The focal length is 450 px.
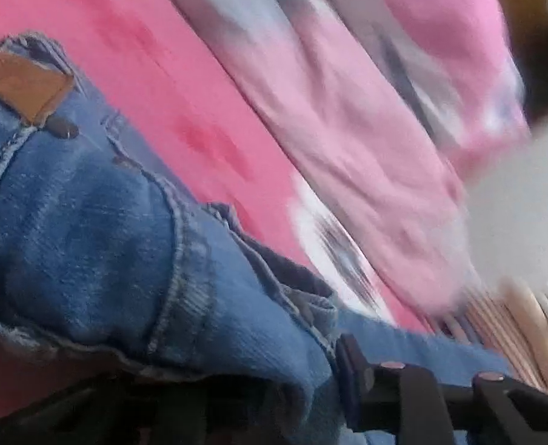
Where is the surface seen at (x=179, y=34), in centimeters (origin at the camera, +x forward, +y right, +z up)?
(48.0, -11.0, 21.5)

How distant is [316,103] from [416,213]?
24.8 centimetres

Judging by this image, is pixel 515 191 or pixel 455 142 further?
pixel 515 191

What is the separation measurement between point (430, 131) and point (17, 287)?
31.36 inches

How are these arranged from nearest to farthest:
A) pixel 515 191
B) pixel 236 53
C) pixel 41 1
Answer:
pixel 41 1 → pixel 236 53 → pixel 515 191

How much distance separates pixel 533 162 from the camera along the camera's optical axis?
6.472 feet

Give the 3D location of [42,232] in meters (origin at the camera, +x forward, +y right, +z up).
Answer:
(0.072, -0.040, -0.001)

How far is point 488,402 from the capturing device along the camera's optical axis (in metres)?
0.076

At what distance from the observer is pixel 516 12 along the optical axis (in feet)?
7.346

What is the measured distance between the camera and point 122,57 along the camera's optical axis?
337 mm

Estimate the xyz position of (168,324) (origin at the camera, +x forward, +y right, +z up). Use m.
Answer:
(0.076, -0.019, -0.018)

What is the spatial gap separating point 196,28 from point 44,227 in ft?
1.714

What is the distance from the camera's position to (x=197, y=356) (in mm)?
79

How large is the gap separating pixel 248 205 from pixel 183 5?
0.299 m

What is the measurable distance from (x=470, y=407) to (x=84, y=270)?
0.080 meters

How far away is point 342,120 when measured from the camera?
2.184ft

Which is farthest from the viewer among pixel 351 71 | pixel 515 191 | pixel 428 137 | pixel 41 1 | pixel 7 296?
pixel 515 191

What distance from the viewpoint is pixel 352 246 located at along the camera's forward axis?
640 millimetres

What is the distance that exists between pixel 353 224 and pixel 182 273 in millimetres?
588

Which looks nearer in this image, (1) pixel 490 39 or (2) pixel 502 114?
(1) pixel 490 39

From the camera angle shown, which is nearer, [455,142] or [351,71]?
[351,71]

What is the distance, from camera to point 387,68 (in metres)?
0.722

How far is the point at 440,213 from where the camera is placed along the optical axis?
75.8 cm
